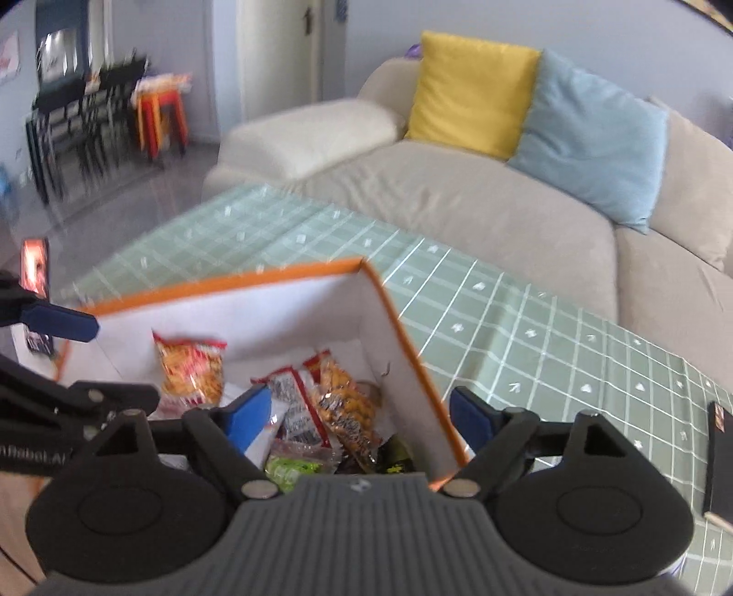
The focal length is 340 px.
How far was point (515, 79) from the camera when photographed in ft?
2.499

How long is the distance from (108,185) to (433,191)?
93.40 inches

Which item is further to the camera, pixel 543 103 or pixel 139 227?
pixel 139 227

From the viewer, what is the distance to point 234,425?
98mm

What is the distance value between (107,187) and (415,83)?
2.149 meters

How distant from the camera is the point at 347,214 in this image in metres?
0.614

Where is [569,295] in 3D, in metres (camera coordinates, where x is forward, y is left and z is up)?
(0.493, -0.341, 0.021)

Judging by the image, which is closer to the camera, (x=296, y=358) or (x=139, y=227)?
(x=296, y=358)

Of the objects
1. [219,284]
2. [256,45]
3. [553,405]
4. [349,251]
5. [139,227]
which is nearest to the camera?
[219,284]

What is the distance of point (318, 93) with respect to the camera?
8.155ft

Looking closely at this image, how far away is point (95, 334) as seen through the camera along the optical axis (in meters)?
0.167

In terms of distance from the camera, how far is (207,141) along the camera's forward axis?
2049 millimetres

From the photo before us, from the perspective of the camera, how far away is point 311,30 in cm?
208.9

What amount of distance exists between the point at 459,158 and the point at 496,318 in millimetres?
612

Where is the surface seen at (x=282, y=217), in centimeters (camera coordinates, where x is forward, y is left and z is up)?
(60.0, 14.6, 16.6)

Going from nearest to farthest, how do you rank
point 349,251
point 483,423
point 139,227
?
point 483,423, point 349,251, point 139,227

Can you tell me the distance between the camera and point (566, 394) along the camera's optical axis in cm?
34.9

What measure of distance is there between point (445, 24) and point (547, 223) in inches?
38.71

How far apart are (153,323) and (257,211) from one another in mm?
388

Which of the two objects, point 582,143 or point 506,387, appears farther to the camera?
point 582,143

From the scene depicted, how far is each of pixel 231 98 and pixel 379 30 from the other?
125.2 cm

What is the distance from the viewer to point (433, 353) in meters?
0.392

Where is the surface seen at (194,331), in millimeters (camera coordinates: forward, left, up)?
(308, 166, -22)
